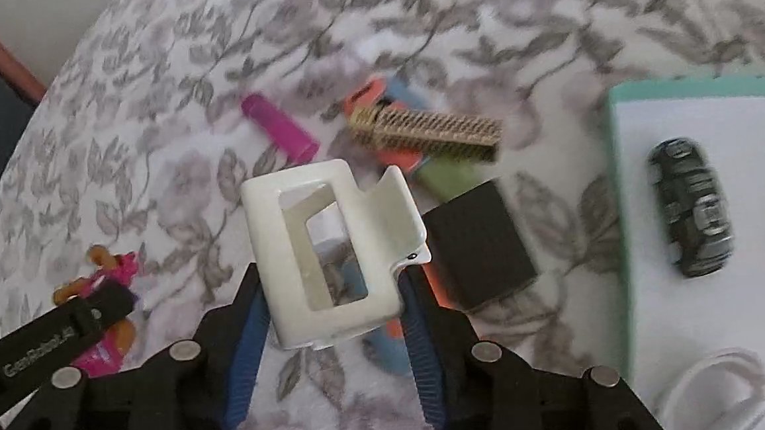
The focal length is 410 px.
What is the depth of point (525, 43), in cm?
24.6
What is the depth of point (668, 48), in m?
0.195
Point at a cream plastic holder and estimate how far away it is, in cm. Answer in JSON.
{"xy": [383, 225], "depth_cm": 11.5}
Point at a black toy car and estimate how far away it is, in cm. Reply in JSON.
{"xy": [681, 174], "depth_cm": 14.1}
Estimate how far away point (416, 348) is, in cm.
9.1
